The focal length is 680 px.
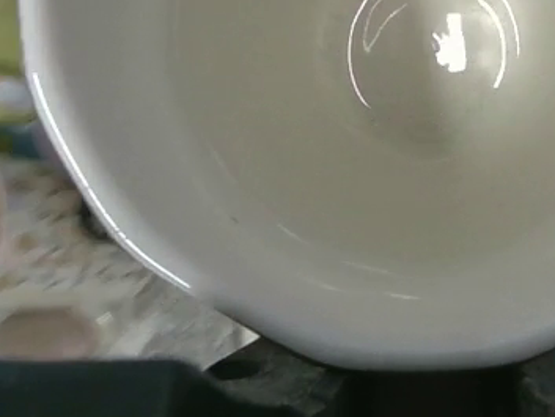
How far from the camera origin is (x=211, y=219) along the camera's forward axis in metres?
0.094

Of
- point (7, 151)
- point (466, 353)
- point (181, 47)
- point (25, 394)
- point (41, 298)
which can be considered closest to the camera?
point (25, 394)

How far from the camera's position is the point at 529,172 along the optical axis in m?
0.104

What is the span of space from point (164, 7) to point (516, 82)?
59 mm

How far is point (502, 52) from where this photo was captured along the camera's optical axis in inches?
4.55

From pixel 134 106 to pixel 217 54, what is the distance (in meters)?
0.020

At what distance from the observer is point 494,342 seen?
0.078 metres

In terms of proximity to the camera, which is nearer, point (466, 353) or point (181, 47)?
point (466, 353)

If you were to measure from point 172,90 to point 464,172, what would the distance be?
0.049 metres

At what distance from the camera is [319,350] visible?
3.23 inches

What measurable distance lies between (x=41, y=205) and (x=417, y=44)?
327mm

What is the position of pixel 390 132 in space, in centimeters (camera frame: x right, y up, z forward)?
(2.1, 1.4, 12.2)

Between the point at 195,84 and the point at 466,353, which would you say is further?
the point at 195,84

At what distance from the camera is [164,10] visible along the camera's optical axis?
0.335 ft

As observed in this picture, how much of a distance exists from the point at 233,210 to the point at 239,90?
0.90 inches

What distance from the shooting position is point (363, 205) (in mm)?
111

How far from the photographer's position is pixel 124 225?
0.083 m

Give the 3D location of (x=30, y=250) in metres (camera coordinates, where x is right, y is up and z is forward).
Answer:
(-0.128, -0.021, 0.403)

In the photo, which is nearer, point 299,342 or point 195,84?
point 299,342

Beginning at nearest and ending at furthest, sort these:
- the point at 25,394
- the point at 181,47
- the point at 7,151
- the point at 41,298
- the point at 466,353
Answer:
the point at 25,394, the point at 466,353, the point at 181,47, the point at 41,298, the point at 7,151

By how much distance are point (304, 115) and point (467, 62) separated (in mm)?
31

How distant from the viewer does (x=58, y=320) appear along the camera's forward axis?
0.474 meters

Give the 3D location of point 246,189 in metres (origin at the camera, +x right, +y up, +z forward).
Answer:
(-0.004, 0.003, 0.104)
